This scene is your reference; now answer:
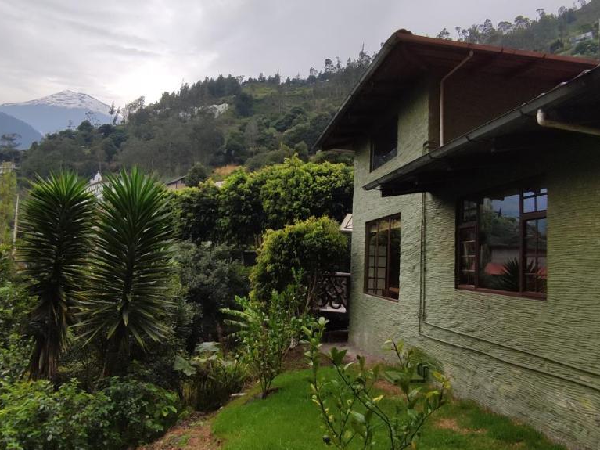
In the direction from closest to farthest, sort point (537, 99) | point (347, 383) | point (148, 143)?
1. point (347, 383)
2. point (537, 99)
3. point (148, 143)

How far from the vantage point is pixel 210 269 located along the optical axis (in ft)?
47.6

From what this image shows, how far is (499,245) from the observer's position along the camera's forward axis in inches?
243

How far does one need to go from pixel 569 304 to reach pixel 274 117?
6082 centimetres

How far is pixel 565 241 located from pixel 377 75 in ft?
15.9

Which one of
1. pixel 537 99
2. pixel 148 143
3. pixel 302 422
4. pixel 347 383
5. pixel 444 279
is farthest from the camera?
pixel 148 143

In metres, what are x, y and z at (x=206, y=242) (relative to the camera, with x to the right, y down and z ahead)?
(-3.51, 0.64, 17.73)

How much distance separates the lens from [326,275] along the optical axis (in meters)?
11.9

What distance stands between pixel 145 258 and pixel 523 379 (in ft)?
18.2

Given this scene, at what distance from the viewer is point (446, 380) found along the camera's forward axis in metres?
2.86

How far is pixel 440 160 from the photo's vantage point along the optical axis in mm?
5687

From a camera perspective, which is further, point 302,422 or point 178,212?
point 178,212

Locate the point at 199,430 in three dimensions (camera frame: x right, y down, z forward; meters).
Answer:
(-1.42, 2.92, 6.69)

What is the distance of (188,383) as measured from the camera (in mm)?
8233

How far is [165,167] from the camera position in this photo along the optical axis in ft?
190

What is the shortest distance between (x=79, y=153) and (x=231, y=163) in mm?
25218

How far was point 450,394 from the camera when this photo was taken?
6661 mm

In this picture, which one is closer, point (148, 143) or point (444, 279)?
point (444, 279)

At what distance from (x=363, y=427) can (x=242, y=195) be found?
50.7 feet

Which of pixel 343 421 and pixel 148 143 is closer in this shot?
pixel 343 421

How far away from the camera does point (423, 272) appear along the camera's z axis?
26.0 ft

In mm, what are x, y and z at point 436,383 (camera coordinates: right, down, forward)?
(2215, 2574, 7653)

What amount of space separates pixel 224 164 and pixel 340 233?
42.0 meters
